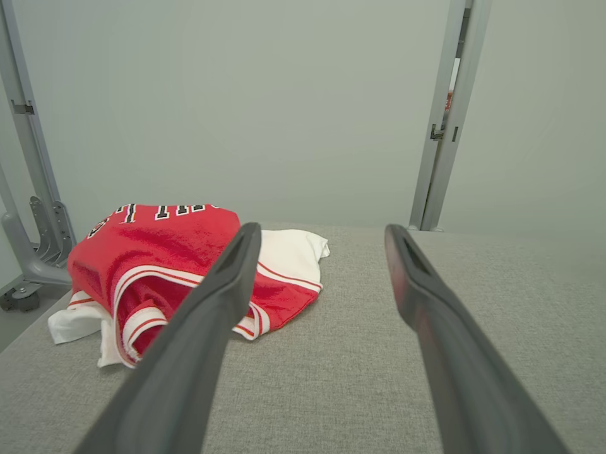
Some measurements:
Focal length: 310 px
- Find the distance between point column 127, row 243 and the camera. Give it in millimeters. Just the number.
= 278
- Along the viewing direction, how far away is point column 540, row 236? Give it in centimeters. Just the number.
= 78.6
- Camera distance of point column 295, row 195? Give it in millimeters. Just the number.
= 799
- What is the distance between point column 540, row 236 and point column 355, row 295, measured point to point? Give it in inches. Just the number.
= 28.8
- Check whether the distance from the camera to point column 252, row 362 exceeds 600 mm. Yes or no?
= No
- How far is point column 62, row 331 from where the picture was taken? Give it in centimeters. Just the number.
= 28.0
